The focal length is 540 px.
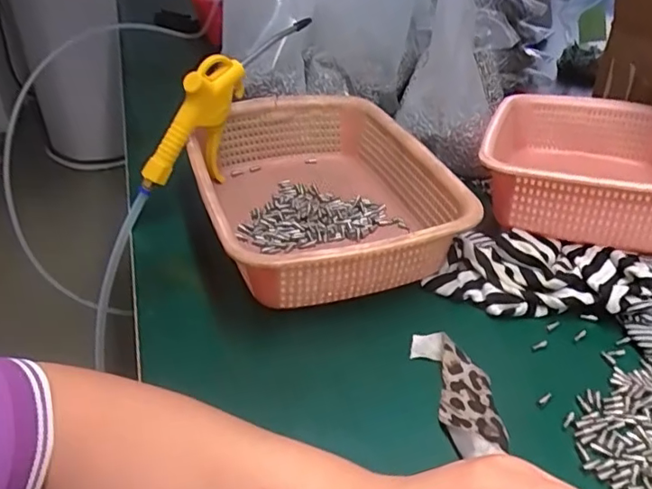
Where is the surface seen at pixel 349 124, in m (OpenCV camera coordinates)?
(0.028, -0.143, 0.637)

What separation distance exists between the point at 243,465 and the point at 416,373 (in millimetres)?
175

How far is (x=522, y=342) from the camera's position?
16.24 inches

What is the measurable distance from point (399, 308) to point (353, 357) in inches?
2.41

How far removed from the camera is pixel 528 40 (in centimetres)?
87.6

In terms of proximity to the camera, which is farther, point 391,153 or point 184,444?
point 391,153

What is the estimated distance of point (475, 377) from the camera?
377 mm

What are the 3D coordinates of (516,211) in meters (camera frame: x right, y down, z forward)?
(0.173, -0.030, 0.475)

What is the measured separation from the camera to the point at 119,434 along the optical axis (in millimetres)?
283

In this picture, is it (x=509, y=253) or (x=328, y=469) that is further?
(x=509, y=253)

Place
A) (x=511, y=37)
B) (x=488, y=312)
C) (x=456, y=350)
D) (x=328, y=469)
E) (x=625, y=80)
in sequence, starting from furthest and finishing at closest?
1. (x=511, y=37)
2. (x=625, y=80)
3. (x=488, y=312)
4. (x=456, y=350)
5. (x=328, y=469)

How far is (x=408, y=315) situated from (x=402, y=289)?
1.18 inches

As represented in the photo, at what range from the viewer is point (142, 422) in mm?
288

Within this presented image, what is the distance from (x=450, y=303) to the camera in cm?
44.8

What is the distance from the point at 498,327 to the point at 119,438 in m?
0.286

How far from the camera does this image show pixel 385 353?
16.17 inches

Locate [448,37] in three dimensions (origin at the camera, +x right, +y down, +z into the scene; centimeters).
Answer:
(13.8, -23.2, 59.3)

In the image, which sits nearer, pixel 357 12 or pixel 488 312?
pixel 488 312

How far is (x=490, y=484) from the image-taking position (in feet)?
0.665

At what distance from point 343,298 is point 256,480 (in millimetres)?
202

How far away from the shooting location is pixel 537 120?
0.665 meters

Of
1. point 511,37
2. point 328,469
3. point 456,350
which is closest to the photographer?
point 328,469

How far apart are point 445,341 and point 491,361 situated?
3.7cm
